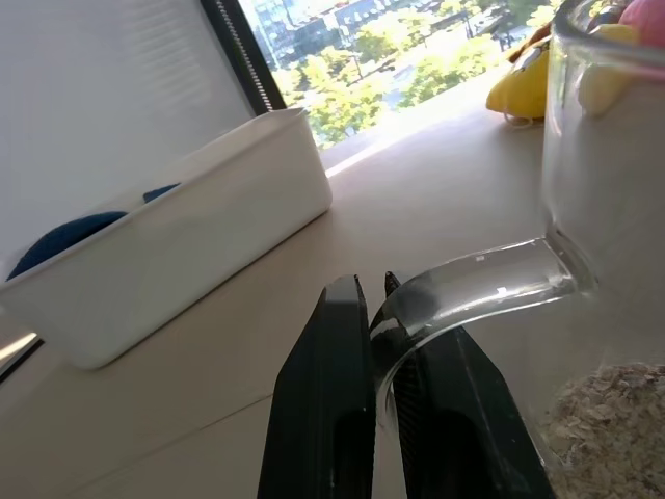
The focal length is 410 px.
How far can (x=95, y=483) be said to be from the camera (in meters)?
0.196

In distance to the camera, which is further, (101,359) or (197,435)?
(101,359)

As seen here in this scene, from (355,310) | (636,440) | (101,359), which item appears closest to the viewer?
(355,310)

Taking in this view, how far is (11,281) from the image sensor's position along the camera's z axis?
0.232 metres

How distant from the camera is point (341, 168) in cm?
45.8

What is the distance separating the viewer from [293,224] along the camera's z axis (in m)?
0.343

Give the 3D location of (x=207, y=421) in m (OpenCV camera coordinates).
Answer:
(-0.063, 0.084, 0.200)

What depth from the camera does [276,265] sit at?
1.038ft

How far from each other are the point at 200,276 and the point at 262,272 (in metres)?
0.045

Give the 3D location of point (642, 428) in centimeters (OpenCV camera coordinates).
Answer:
(8.2, 4.9, 11.2)

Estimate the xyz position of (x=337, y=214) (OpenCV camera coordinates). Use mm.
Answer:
(-1, -28, 353)

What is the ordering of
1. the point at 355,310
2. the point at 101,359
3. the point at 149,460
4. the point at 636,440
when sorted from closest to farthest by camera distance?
the point at 355,310, the point at 636,440, the point at 149,460, the point at 101,359

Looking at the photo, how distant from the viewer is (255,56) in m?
0.671

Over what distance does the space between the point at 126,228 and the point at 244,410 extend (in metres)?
0.143

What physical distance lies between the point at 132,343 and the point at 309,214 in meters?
0.165

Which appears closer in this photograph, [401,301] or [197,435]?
[401,301]

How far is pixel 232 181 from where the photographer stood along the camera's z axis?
30.1 cm

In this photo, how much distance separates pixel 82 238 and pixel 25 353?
177mm

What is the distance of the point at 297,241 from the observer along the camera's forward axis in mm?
339

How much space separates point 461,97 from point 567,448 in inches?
19.11

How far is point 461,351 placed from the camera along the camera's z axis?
0.070m

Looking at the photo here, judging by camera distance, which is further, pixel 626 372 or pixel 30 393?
pixel 30 393
